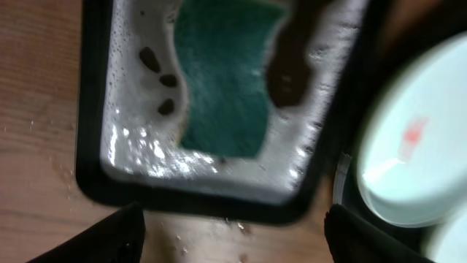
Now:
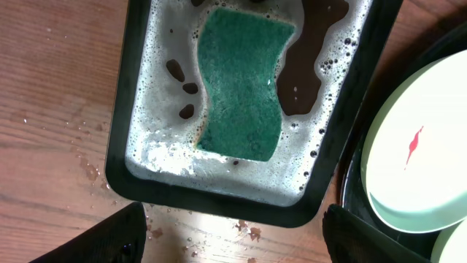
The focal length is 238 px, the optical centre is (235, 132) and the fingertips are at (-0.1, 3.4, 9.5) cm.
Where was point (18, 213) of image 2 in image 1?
out of view
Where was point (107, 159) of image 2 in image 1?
[77, 163]
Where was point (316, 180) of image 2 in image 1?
[311, 177]
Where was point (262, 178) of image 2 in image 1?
[252, 177]
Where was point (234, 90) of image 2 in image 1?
[217, 83]
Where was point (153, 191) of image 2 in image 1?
[134, 193]
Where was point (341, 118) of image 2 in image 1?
[339, 111]
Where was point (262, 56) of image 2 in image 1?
[248, 43]
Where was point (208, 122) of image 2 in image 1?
[189, 119]
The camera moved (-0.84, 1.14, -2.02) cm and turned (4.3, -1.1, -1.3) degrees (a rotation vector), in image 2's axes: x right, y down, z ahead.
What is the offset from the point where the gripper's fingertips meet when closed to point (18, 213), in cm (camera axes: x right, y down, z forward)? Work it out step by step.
Match in image 1: out of view, so can't triangulate
Depth by eye ≈ 23.6 cm
Right of the camera ≈ -21.8 cm
Down from the camera ≈ 8.2 cm
From the fingertips = (right, down, depth) - fingertips = (-21.8, 8.2, 23.6) - (-0.1, 3.4, 9.5) = (-21.7, 4.8, 14.1) cm
If I closed now, would that point be between the fingertips? no
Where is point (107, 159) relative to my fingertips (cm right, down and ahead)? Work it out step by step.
Match in image 1: (77, 163)
Lens distortion: small
Without the rotation = (77, 163) rotated by (-4.3, 1.1, 1.3) degrees = (81, 177)
Shift in x = 81 - 107 = -26 px
Pixels from centre = 81 - 235 = -154 px
Depth = (focal length × move right - pixels from centre × move ahead) / shift = (238 × (-0.84) - (-154) × (-2.02)) / (-26) = (-199.92 - 311.08) / (-26) = -511 / (-26) = 19.7 cm
Right of the camera = (x - centre x) × depth / focal length = (107 - 235) × 19.7 / 238 = -10.6 cm
Down from the camera = (y - centre y) × depth / focal length = (159 - 132) × 19.7 / 238 = 2.2 cm
From the fingertips = (right, down, depth) - fingertips = (-10.6, 2.2, 19.7) - (-0.1, 3.4, 9.5) = (-10.5, -1.2, 10.2) cm
If I closed now, would that point be between the fingertips? no
